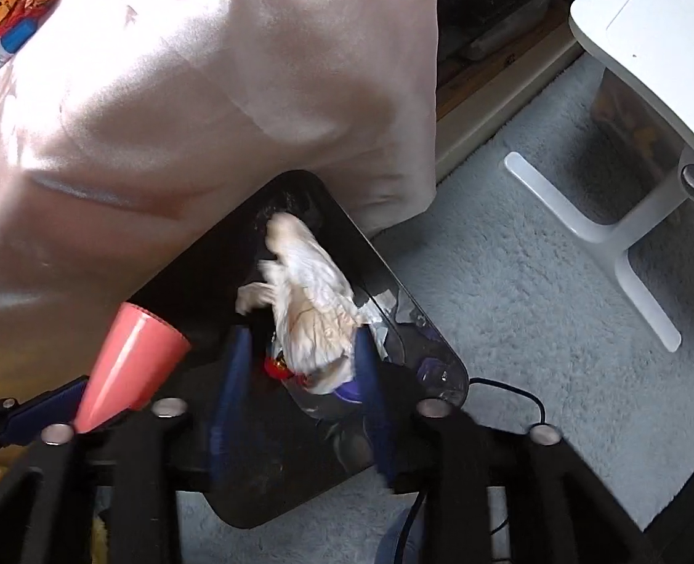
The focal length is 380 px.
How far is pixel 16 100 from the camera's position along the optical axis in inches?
4.73

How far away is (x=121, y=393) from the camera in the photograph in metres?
0.135

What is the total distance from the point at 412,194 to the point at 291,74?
0.604 feet

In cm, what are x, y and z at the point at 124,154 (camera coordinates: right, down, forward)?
(-9.1, -5.2, 13.1)

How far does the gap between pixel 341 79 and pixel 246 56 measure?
51 mm

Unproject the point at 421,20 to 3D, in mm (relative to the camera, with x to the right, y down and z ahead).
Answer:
(43, -131, 158)

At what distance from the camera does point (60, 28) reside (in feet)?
0.420

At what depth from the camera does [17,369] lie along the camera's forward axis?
177 millimetres

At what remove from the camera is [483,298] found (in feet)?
1.431

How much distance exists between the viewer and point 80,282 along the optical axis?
17.4cm

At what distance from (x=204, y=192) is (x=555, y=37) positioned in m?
0.569

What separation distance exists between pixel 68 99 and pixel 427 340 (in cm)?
21.7

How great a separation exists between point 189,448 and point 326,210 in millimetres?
188

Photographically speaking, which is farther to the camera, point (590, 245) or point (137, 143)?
point (590, 245)

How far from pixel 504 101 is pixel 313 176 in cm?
34.6

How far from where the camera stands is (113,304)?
0.230m

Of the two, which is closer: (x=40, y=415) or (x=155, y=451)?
(x=155, y=451)

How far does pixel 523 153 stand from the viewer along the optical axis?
1.483 feet

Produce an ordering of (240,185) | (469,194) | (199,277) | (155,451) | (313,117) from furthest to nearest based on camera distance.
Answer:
(469,194) → (199,277) → (240,185) → (313,117) → (155,451)

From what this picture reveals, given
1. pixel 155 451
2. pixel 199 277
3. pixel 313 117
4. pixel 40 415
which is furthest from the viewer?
pixel 199 277

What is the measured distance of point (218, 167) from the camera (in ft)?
0.580

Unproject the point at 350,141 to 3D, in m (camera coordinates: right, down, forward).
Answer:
(0.003, -0.083, 0.215)

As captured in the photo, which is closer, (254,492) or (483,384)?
(254,492)
